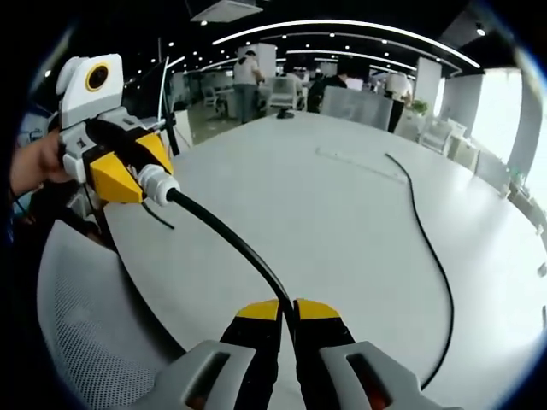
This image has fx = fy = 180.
> how far away is the gland at pixel (159, 184) from the camera in this shot
I need it in millimetres. No need to be exact. Number only.
86
> Measured from the camera, is the point at (207, 204) farther than the point at (328, 355)?
Yes.
> In this picture, how far from the camera is the point at (259, 196) (millimetres)? No need to be exact. Number only.
377
> Quick one: the point at (158, 124) nearer the lens than the point at (407, 215)?
No.
> Guess how far the point at (379, 134) is from the lens. I need it in millimetres. No need to be exact. Number only.
779
